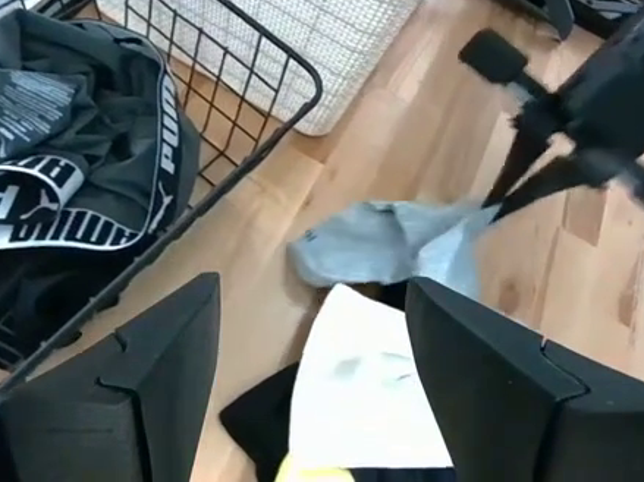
How should the jaws travel relative to themselves to get to the black garment near (255,416) in centimeters? left by 2.3 cm / down by 18.1 cm / forward by 16.3 cm
fingertips to the small white cloth near (363,422) under 31 cm? yes
